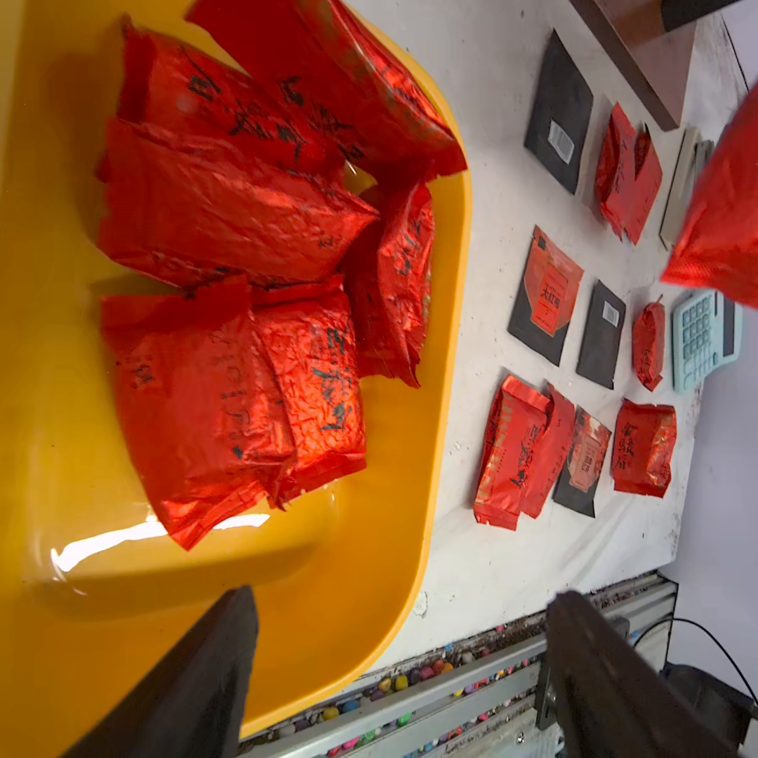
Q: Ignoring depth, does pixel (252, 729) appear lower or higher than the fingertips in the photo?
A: Lower.
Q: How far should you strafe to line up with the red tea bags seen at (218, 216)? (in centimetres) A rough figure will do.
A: Left by 6 centimetres.
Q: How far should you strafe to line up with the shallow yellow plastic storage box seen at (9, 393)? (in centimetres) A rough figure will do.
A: Left by 14 centimetres.
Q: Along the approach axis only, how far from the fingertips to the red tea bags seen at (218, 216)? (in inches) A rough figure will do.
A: 4 inches.
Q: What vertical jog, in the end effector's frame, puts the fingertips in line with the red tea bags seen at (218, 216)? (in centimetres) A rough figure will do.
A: Up by 7 centimetres.
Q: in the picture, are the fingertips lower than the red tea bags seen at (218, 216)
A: Yes.
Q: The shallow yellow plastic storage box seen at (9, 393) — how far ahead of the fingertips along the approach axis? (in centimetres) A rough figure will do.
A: 6 centimetres.
